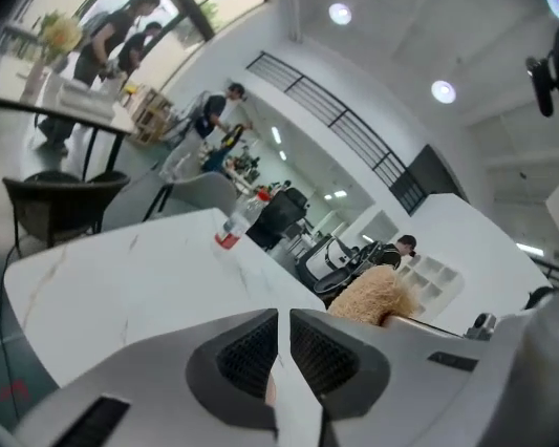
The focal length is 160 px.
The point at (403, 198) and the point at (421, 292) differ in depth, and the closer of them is the point at (421, 292).
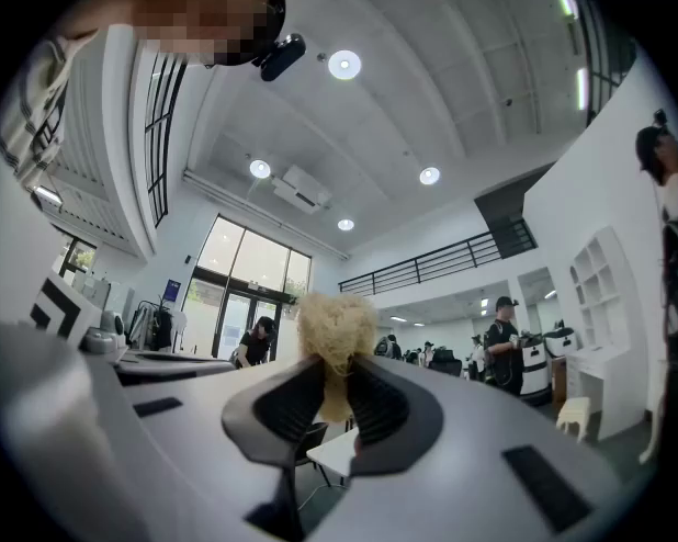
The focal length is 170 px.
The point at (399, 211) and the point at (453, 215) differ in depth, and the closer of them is the point at (453, 215).
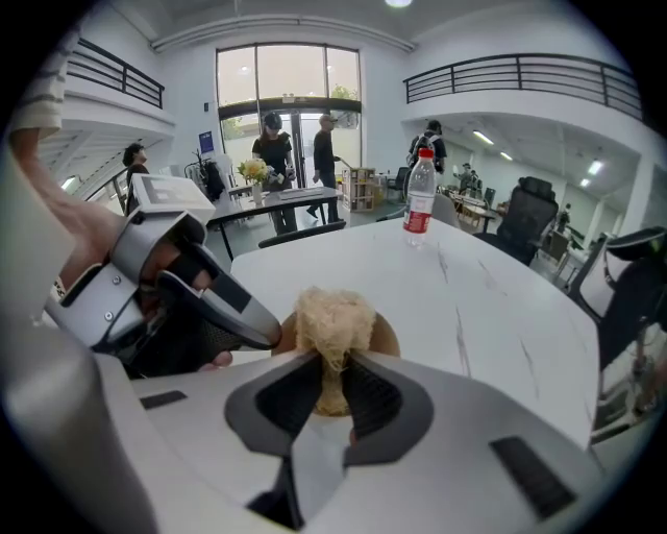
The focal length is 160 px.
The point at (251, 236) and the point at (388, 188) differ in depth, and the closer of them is the point at (251, 236).
